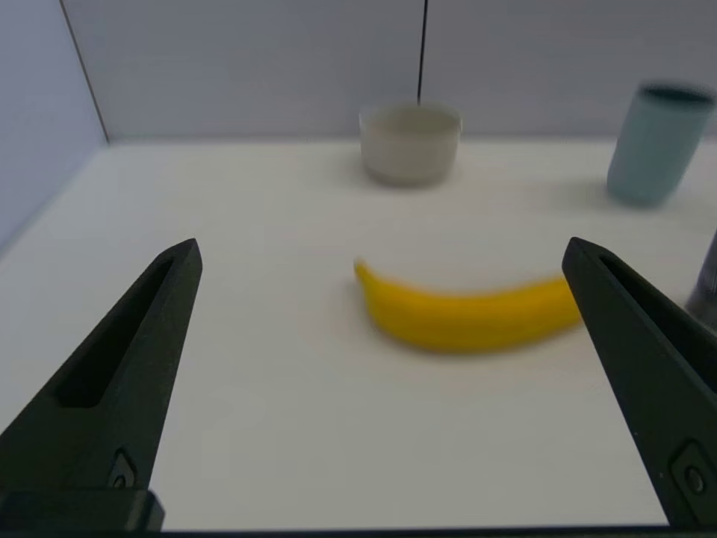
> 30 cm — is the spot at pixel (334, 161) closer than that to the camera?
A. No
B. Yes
A
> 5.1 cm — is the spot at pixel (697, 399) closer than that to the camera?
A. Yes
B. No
B
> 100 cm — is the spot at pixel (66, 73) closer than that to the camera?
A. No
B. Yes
B
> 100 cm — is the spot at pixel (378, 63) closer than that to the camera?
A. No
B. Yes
B
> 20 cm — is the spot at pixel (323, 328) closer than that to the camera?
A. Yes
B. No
B
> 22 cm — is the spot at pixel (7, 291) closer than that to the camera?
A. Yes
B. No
B
